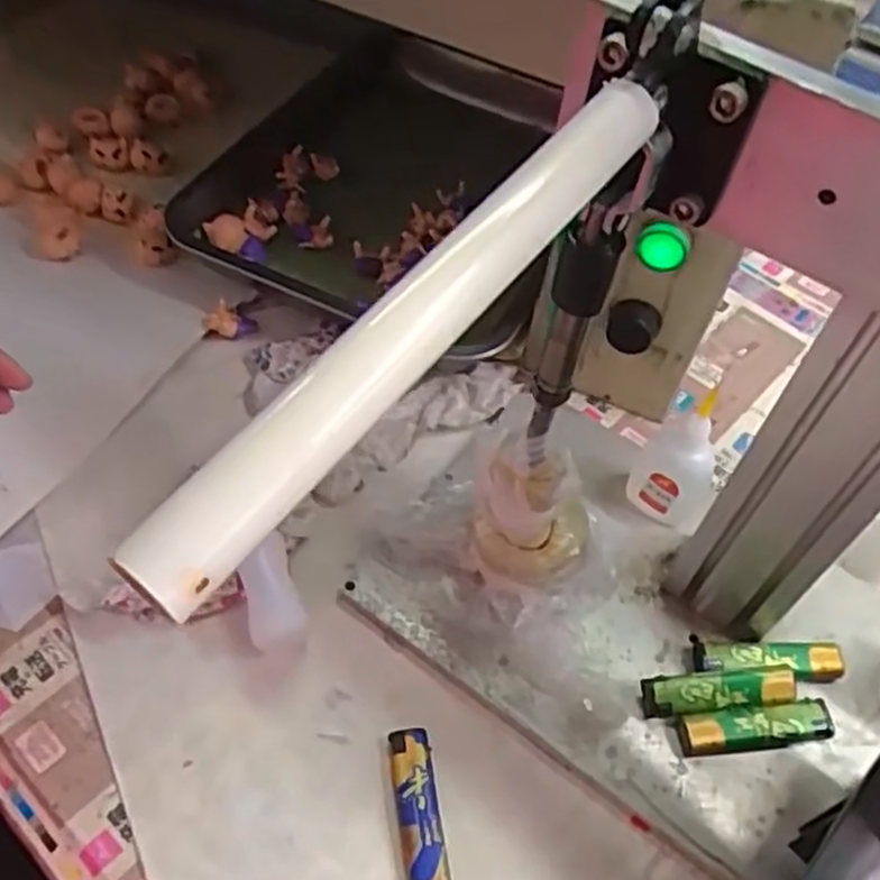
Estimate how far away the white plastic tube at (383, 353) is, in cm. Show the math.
Edge pixels: (647, 90), (145, 592)
Actual size ≈ 17.5 cm
Size in the image = √((647 - 145)² + (592 - 90)²) = 710 px
Focal length ≈ 830 px
Distance from the camera = focal length · actual size / size in the image = 830 · 17.5 / 710 = 20.5 cm
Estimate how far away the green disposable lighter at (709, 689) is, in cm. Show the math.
Edge pixels: (641, 699), (796, 683)
Actual size ≈ 8.3 cm
Size in the image = √((796 - 641)² + (699 - 683)²) = 156 px
Distance from the camera = focal length · actual size / size in the image = 830 · 8.3 / 156 = 44.2 cm
